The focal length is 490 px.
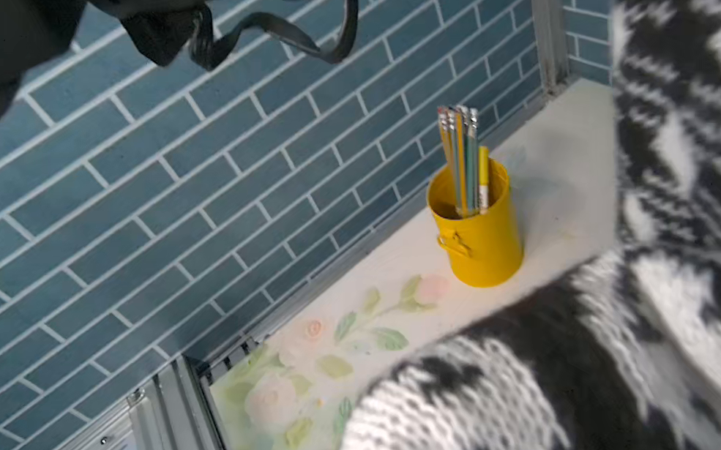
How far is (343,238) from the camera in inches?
30.29

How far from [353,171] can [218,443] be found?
374 millimetres

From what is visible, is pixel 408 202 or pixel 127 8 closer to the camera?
pixel 127 8

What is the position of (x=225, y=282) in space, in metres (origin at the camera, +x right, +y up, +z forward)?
(-0.190, -0.074, 0.698)

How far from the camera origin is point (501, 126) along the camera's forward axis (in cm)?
78.1

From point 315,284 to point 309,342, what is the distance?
0.097 m

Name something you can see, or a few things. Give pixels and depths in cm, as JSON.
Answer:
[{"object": "yellow pencil cup", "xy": [479, 226], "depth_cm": 54.5}]

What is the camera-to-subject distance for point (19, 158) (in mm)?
498

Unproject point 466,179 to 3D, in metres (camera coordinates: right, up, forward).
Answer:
(0.119, 0.048, 0.553)

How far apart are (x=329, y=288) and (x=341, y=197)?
12.8 cm

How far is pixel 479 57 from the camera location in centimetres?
73.0

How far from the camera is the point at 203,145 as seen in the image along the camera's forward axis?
588 millimetres

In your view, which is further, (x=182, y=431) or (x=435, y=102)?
(x=435, y=102)

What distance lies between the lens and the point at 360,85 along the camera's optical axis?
0.657 meters

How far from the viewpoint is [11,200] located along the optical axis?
512mm

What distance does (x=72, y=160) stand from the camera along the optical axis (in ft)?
1.718

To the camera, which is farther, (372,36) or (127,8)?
(372,36)

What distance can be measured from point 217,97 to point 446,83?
0.338m
